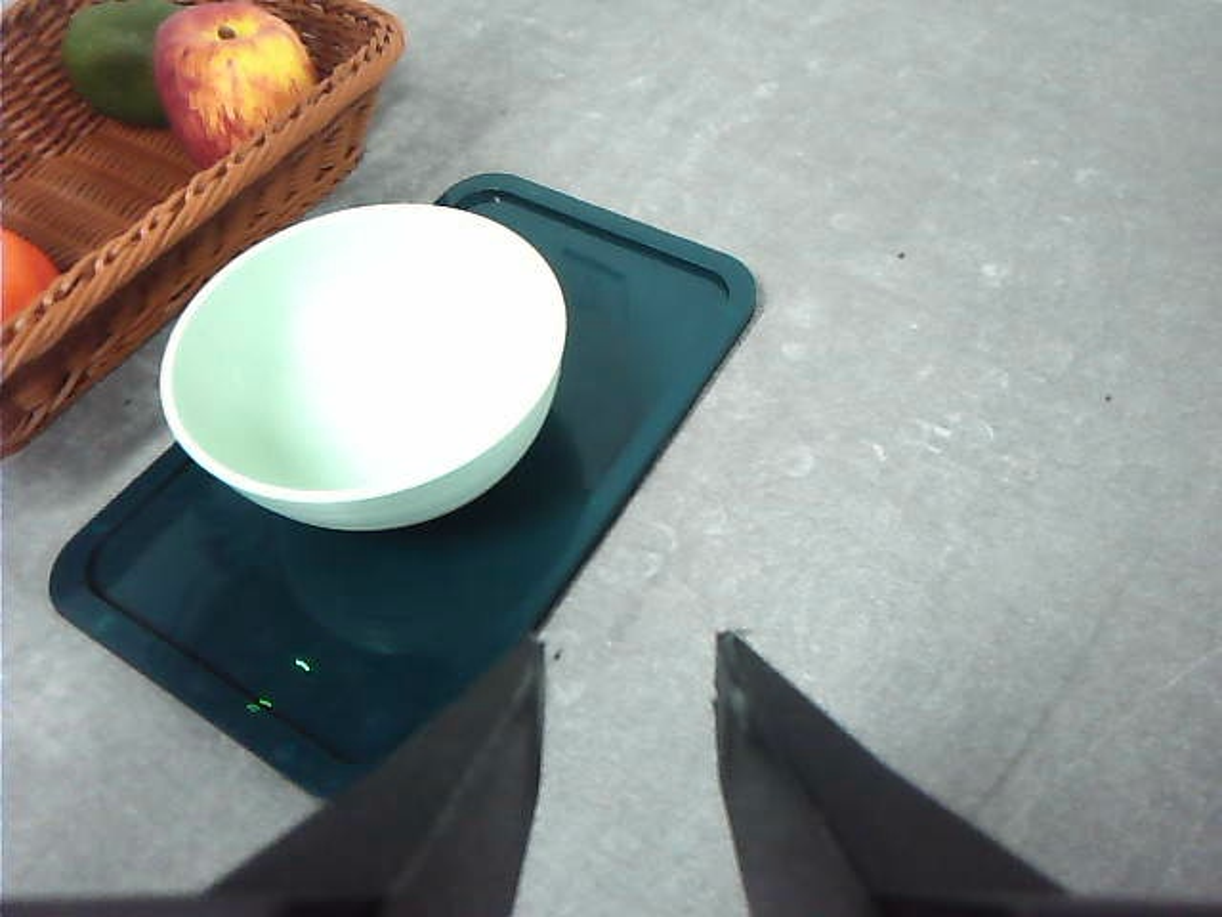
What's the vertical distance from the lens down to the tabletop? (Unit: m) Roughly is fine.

0.28

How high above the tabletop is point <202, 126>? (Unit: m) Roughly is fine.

0.05

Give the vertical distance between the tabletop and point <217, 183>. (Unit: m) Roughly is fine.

0.06

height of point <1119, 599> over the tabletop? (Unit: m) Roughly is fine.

0.00

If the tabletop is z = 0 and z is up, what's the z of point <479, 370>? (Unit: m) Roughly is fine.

0.02

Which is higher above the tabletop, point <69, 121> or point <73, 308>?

point <73, 308>

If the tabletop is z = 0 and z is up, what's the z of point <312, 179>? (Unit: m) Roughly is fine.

0.02

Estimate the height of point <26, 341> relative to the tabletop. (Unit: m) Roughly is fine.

0.06

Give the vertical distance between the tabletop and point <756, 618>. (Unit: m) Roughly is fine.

0.00

